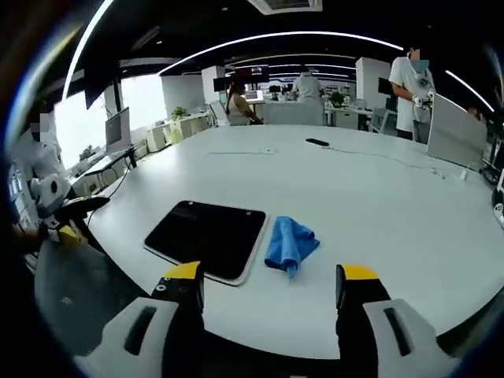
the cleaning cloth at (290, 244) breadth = 0.067 m
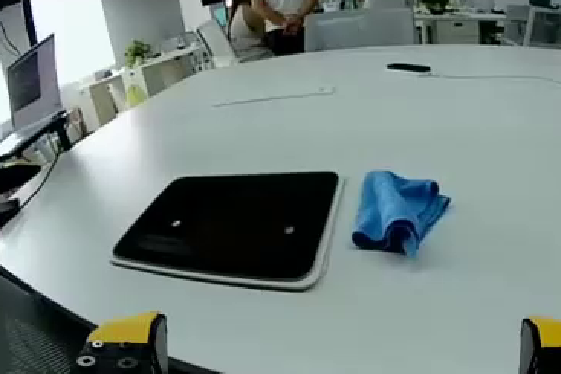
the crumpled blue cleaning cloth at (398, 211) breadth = 0.072 m
